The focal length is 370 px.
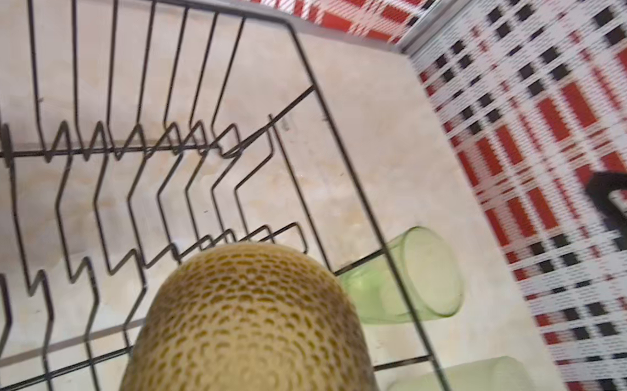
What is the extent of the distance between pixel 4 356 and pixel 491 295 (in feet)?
2.00

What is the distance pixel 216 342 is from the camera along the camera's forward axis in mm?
69

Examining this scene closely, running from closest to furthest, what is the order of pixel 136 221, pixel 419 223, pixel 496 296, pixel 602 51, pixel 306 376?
pixel 306 376 → pixel 136 221 → pixel 419 223 → pixel 496 296 → pixel 602 51

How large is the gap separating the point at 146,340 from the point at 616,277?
0.75 meters

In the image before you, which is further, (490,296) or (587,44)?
(587,44)

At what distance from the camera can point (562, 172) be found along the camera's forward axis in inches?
26.77

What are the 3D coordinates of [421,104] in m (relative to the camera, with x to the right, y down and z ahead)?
(0.181, -0.143, 0.726)

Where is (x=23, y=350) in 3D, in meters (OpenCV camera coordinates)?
(-0.188, 0.093, 0.201)

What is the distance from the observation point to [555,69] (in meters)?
0.68

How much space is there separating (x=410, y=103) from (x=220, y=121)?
400mm

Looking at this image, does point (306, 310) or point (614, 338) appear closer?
point (306, 310)

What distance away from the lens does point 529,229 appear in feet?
2.34

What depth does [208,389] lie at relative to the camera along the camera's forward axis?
61 millimetres

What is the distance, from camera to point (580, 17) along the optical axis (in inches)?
26.07

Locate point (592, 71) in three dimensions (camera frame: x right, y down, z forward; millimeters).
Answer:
(397, -162, 654)

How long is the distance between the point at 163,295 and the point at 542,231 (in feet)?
2.43

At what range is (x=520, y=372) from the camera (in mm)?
339

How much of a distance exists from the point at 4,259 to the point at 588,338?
2.632 ft

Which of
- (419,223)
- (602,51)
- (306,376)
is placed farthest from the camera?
(602,51)

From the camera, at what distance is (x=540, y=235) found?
0.70m

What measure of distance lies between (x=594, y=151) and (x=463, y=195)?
18.0 centimetres

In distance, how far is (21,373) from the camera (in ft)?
0.64

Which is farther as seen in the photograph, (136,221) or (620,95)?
(620,95)
